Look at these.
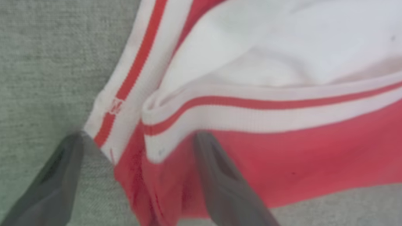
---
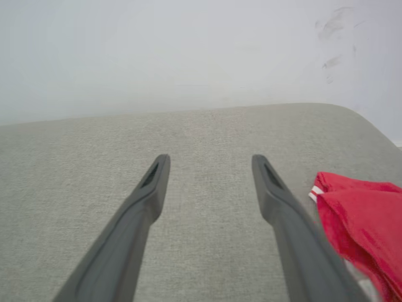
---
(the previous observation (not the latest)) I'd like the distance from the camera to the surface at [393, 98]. Looks like 13.9 cm.
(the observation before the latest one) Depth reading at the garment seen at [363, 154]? It's 14.4 cm away.
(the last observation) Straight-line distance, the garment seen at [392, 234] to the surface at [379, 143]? roughly 21.2 cm
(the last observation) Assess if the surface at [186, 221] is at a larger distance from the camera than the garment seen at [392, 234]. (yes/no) yes
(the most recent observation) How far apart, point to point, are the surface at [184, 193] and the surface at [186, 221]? About 3.7 cm apart.
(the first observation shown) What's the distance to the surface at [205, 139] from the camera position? The depth is 10.0 cm.
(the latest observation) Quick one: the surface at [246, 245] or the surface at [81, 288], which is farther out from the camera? The surface at [246, 245] is the more distant one.
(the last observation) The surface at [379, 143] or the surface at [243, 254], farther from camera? It would be the surface at [379, 143].
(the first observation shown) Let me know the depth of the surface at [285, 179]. That's 13.0 cm.
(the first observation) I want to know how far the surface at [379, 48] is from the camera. 12.5 cm from the camera.
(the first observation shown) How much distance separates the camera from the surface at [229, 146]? About 11.5 cm from the camera.
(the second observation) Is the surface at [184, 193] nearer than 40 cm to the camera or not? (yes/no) yes
